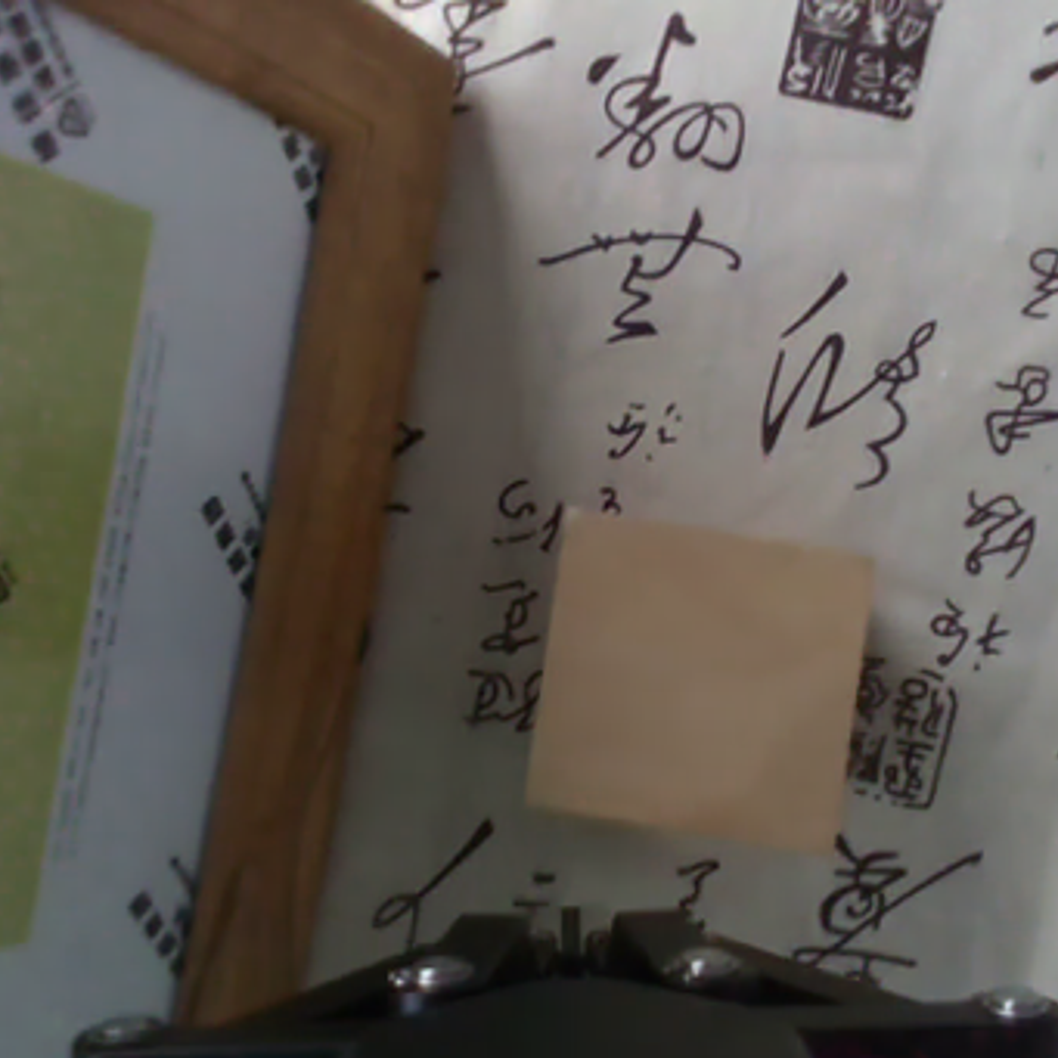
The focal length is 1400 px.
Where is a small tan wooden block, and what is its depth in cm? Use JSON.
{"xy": [699, 684], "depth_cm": 28.1}
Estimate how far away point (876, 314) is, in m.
0.34
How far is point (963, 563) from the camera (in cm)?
33.1
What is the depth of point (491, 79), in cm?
34.1
